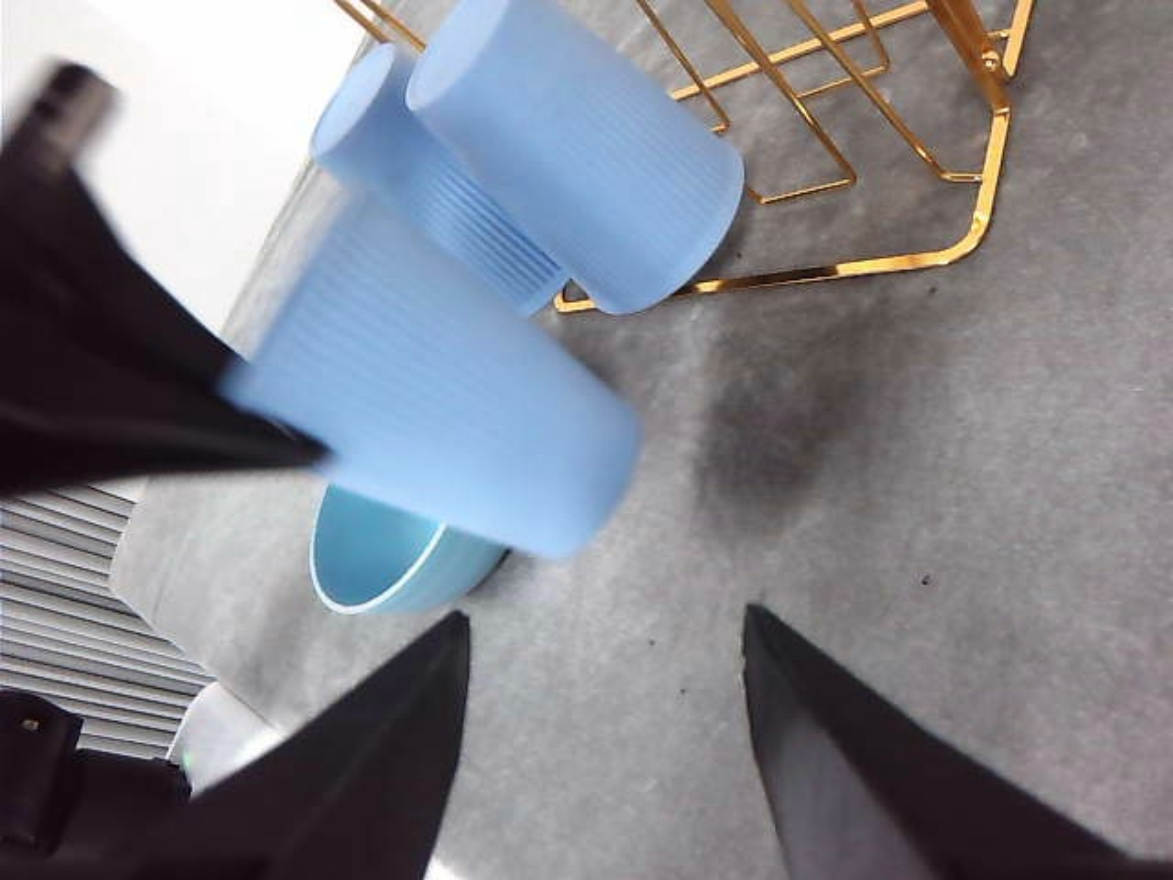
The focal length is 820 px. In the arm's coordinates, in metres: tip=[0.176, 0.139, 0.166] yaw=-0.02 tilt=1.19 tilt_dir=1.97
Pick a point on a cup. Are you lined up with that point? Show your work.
Cup: at (431, 395)
Going straight down, the gripper lands at: (1020, 809)
Offset right in the image ≈ -0.057 m
Offset up in the image ≈ 0.078 m
Image right, in the arm's axes = (cos(yaw), sin(yaw)) = (cos(-0.02), sin(-0.02)) = (1.000, -0.020)
Image up, in the arm's axes = (-sin(yaw), cos(yaw)) = (0.020, 1.000)
Move = offset right * image right + offset up * image up = -0.057 * (1.000, -0.020) + 0.078 * (0.020, 1.000) = (-0.055, 0.079) m
New position = tip + move = (0.176, 0.139) + (-0.055, 0.079) = (0.121, 0.218) m
Length of the move = sqrt((-0.055)^2 + 0.079^2) = 0.096 m
Lined up (within 0.02 m)? 0.096 >= 0.02, so no
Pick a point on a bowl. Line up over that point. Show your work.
Bowl: at (374, 560)
Going straight down, the gripper lands at: (1020, 809)
Offset right in the image ≈ -0.259 m
Offset up in the image ≈ 0.148 m
Image right, in the arm's axes = (cos(yaw), sin(yaw)) = (cos(-0.02), sin(-0.02)) = (1.000, -0.020)
Image up, in the arm's axes = (-sin(yaw), cos(yaw)) = (0.020, 1.000)
Move = offset right * image right + offset up * image up = -0.259 * (1.000, -0.020) + 0.148 * (0.020, 1.000) = (-0.256, 0.153) m
New position = tip + move = (0.176, 0.139) + (-0.256, 0.153) = (-0.080, 0.292) m
Length of the move = sqrt((-0.256)^2 + 0.153^2) = 0.298 m
Already lined up (within 0.02 m)? 0.298 >= 0.02, so no
